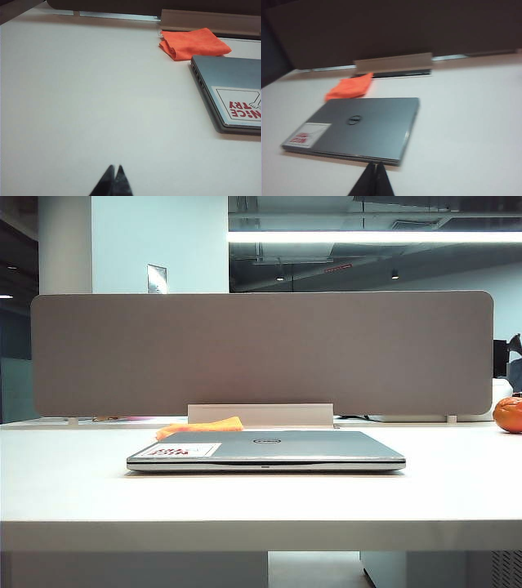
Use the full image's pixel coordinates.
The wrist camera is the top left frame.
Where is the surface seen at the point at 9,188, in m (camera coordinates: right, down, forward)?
(-0.135, 0.098, 0.199)

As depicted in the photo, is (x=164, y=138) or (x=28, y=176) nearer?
(x=28, y=176)

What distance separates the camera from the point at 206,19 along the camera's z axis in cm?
67.0

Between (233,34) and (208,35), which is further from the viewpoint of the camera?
(233,34)

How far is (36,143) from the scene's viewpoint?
0.812 feet

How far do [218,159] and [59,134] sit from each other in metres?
0.217

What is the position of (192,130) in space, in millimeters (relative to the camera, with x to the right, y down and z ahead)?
(88, 49, 282)

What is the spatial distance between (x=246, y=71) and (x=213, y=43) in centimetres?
15.8

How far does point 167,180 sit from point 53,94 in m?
0.239

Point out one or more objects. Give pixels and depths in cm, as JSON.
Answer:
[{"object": "rag", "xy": [194, 43], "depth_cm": 52.2}, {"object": "laptop", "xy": [232, 93], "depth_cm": 32.9}]

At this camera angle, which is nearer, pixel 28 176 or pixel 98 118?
pixel 28 176

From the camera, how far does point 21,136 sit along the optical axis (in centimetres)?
25.6

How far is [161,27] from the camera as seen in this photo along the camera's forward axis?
670 mm

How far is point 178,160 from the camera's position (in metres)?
0.239

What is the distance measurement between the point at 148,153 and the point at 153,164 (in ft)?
0.051

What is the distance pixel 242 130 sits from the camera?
0.273m

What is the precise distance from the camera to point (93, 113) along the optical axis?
29.9 cm

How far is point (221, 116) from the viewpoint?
0.281 m
